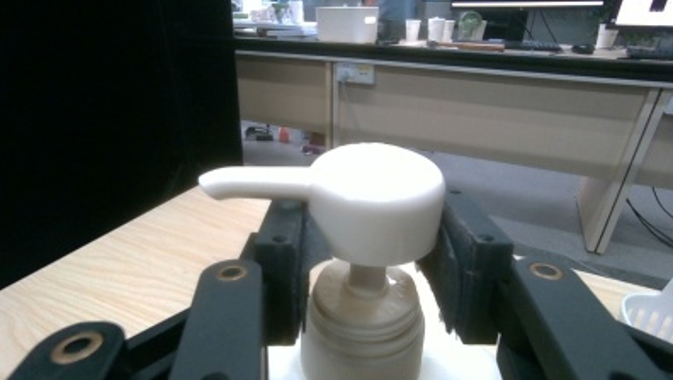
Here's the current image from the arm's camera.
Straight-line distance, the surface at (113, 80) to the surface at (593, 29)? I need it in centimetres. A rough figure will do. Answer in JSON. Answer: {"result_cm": 194}
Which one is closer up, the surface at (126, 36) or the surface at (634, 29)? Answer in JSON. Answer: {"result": "surface at (126, 36)"}
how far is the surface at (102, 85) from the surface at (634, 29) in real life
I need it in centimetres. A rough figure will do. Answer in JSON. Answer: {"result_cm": 192}
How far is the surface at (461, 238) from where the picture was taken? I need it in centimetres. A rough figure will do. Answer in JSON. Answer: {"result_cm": 8}
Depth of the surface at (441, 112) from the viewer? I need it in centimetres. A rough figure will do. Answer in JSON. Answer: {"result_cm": 154}
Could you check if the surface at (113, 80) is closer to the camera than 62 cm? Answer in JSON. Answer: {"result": false}
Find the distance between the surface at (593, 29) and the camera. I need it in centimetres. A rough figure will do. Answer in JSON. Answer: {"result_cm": 162}
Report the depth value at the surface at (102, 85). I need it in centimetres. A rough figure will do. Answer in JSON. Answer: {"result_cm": 113}
